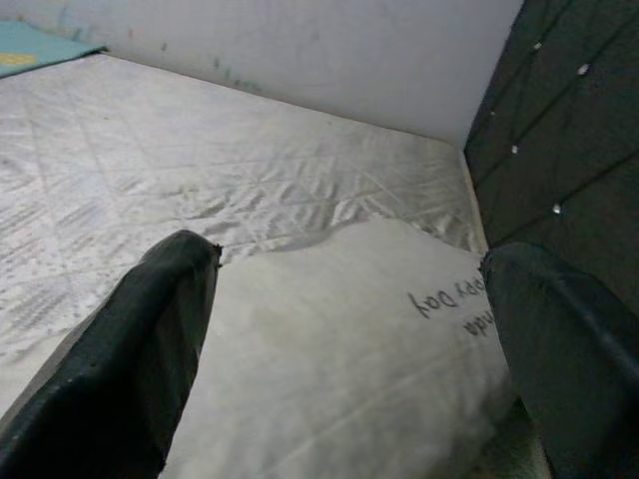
[request] Need the closer of the spot at (227, 17) and the spot at (300, 325) to the camera.
[reply] the spot at (300, 325)
[request] What distance is the spot at (370, 304) from the camera at? (in inches)
[reply] around 15.7 inches
[request] Measure the spot at (227, 17) to the spot at (375, 265), straight line. (in inches)
[reply] around 42.6 inches
[request] Verify: the spot at (141, 185) has smaller depth from the camera than the spot at (375, 265). Reply YES or NO.
[reply] NO
[request] Nearer to camera: the spot at (513, 152), or the spot at (248, 245)?
[reply] the spot at (248, 245)
